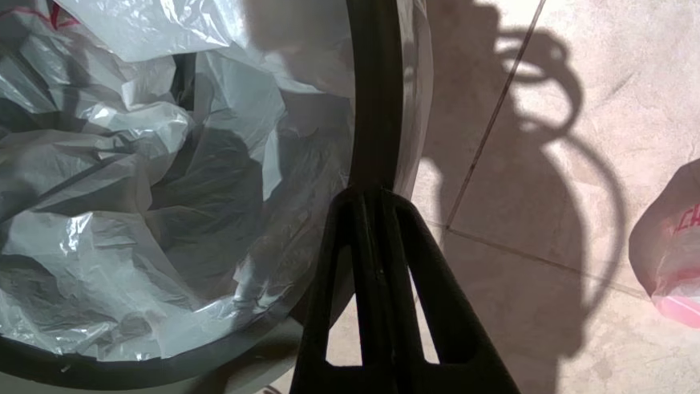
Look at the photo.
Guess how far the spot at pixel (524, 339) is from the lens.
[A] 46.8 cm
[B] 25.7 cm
[A] 46.8 cm

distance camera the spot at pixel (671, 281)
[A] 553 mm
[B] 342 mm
[B] 342 mm

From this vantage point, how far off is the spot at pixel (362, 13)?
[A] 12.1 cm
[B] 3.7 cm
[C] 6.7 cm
[A] 12.1 cm

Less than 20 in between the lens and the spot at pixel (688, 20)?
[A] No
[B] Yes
[B] Yes

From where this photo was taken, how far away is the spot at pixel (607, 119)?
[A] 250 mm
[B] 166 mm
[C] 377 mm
[C] 377 mm

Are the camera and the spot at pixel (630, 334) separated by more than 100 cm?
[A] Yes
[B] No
[B] No

